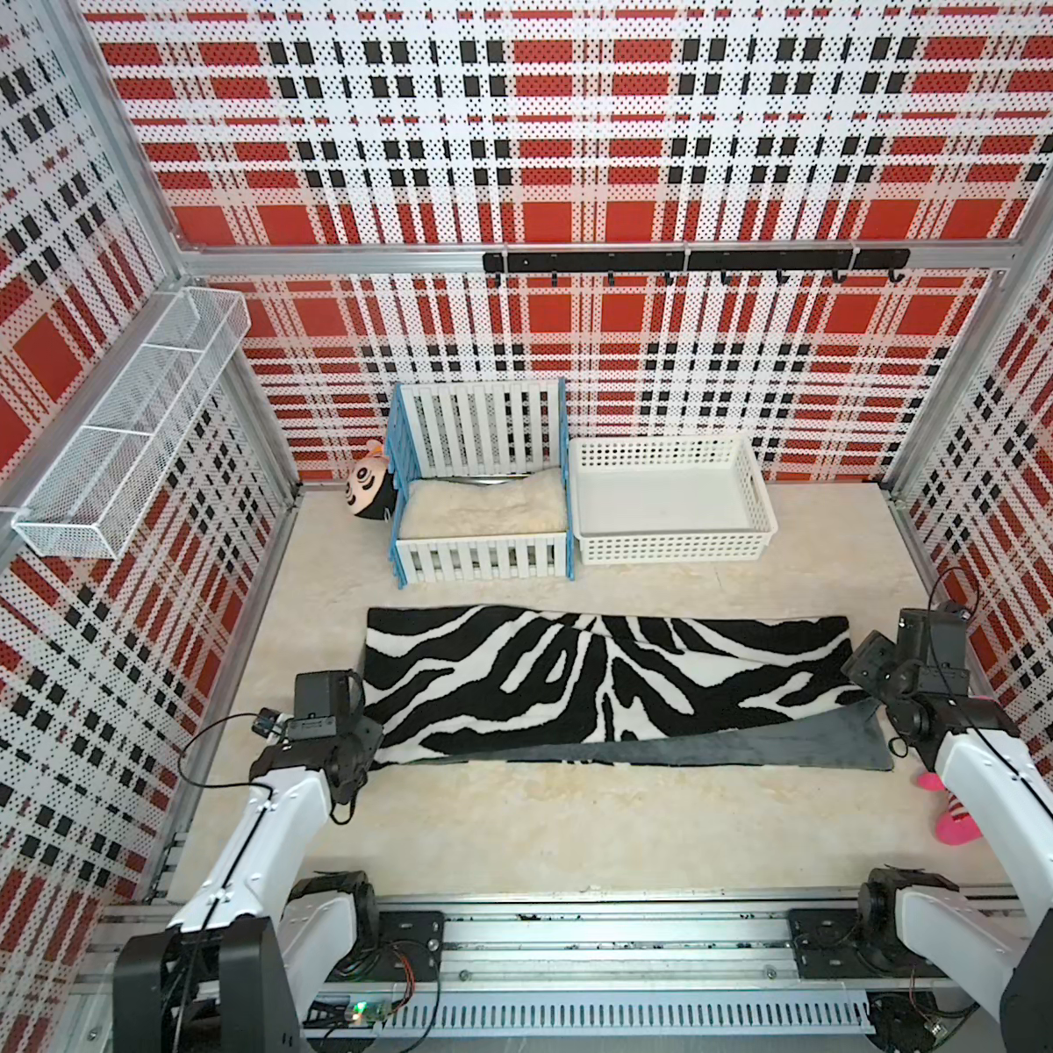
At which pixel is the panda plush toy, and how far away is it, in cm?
(369, 490), 111.5 cm
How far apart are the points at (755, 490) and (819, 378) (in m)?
0.220
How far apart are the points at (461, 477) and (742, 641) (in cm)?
63.1
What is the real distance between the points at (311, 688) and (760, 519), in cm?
77.1
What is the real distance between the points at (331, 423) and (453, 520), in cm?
33.0
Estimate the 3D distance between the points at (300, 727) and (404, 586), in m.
0.427
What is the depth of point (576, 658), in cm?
97.2
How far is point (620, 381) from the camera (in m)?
1.127
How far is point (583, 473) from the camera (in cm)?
124.6
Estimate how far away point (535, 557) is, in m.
1.057
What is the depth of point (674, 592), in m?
1.085
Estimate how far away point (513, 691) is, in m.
0.927
